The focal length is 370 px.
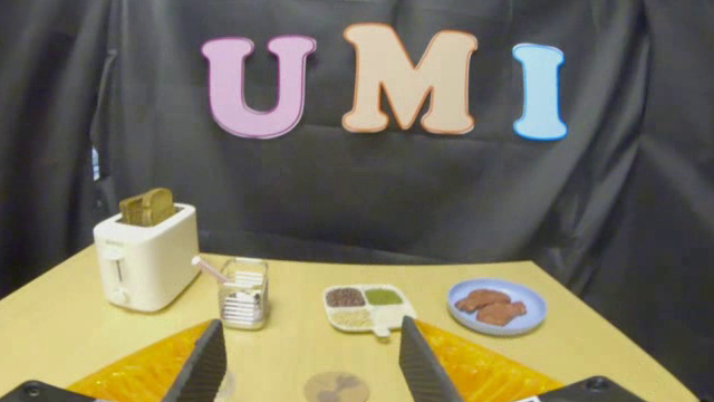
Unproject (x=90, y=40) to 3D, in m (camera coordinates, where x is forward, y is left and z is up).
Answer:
(0.734, 0.747, 0.514)

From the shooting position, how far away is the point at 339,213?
0.933 metres

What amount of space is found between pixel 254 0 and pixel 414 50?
456 mm

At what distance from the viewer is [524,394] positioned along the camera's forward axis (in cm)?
8.5

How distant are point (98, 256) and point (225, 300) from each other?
0.233 meters

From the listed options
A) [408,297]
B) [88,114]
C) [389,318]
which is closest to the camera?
[389,318]

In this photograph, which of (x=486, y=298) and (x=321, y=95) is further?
(x=321, y=95)

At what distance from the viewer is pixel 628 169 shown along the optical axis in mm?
918

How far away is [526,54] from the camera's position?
876 mm

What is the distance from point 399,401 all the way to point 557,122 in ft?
2.986

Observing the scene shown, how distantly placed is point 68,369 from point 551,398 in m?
0.556

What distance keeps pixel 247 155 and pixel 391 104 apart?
395 millimetres

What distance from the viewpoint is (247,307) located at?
511 mm

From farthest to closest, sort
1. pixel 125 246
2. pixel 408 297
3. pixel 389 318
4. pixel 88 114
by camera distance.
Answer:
pixel 88 114 > pixel 408 297 > pixel 389 318 > pixel 125 246

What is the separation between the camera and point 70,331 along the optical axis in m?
0.416

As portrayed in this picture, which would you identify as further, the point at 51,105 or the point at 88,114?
the point at 88,114

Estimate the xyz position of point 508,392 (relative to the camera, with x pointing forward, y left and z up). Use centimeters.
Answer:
(8.8, -4.6, -6.6)

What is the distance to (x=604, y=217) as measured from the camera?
941mm

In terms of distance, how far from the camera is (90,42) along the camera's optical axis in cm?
73.5

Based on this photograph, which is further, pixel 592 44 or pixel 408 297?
pixel 592 44

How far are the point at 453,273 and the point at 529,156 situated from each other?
43.6 cm

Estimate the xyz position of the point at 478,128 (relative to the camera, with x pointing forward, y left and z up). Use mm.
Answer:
(908, -321, 212)

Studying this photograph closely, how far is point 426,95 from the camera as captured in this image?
88.2 cm
